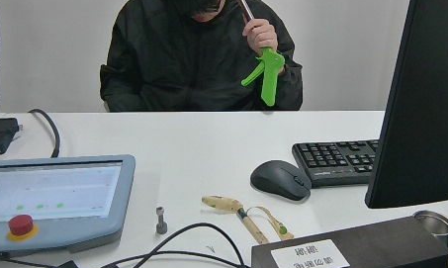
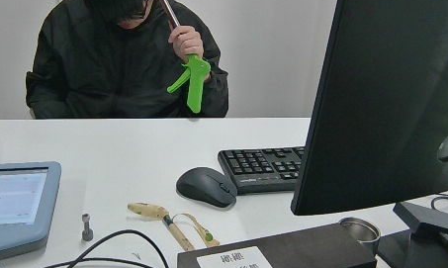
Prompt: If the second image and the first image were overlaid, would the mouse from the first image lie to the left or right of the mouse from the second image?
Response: right

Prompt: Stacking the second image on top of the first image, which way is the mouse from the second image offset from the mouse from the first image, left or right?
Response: left

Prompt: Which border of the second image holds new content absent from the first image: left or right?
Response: right

